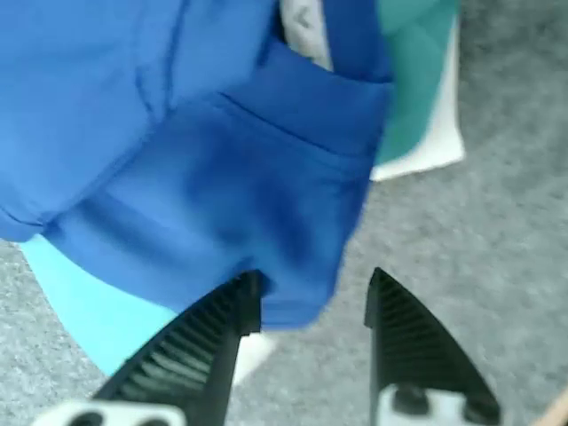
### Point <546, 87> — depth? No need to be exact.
16 cm.

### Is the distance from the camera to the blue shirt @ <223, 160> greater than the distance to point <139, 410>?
Yes.

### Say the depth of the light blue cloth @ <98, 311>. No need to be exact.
13 cm.

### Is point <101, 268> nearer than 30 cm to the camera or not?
Yes.

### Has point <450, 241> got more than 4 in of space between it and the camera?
Yes.

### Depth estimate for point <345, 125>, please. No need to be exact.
12 cm.

